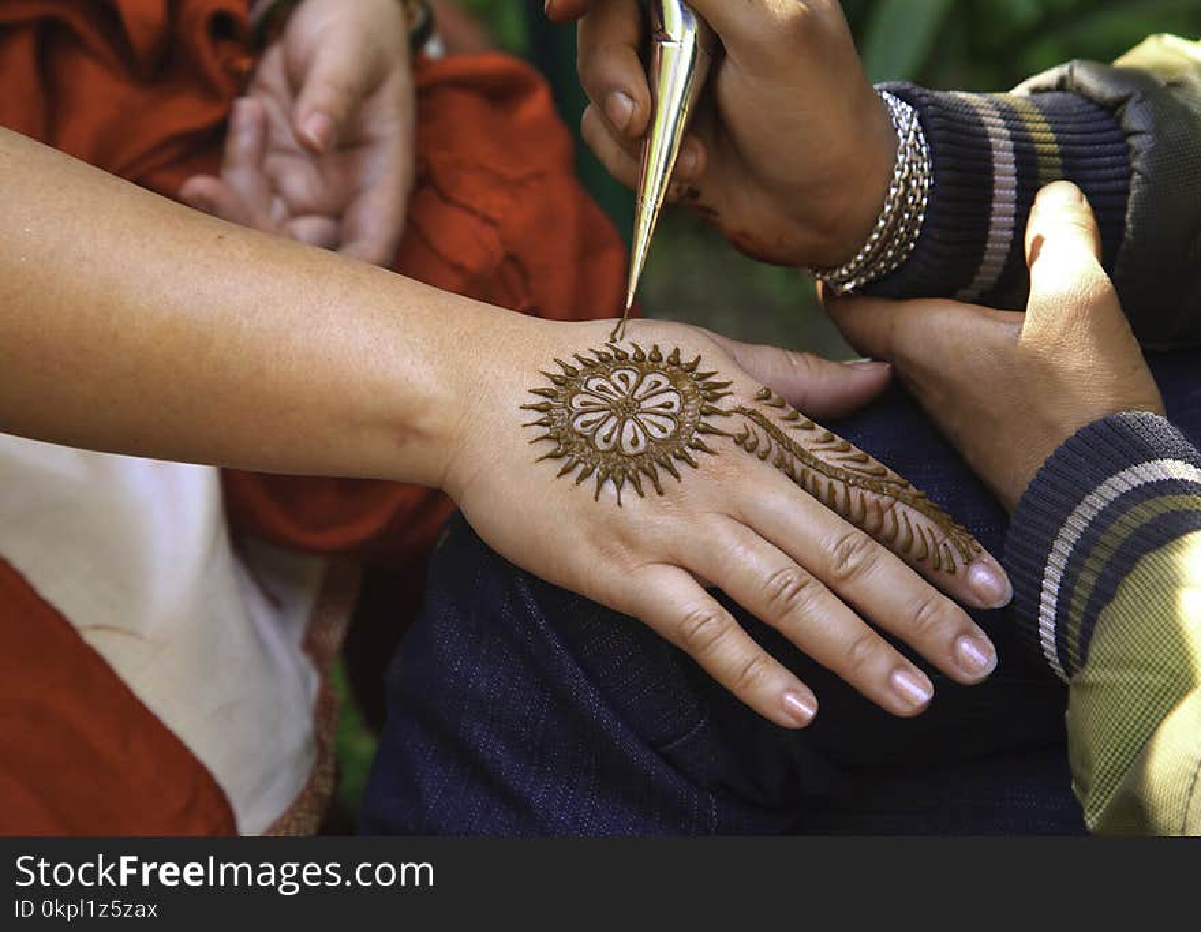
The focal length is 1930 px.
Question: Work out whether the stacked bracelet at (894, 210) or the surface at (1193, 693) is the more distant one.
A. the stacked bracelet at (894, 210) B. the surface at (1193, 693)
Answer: A.

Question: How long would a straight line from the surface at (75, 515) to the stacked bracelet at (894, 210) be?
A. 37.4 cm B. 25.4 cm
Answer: B.

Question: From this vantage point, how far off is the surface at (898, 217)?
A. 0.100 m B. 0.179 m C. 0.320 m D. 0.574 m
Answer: D.

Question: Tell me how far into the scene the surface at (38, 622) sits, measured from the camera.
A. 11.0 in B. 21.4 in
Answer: B.

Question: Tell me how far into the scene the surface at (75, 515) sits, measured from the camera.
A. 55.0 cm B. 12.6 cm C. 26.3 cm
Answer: A.

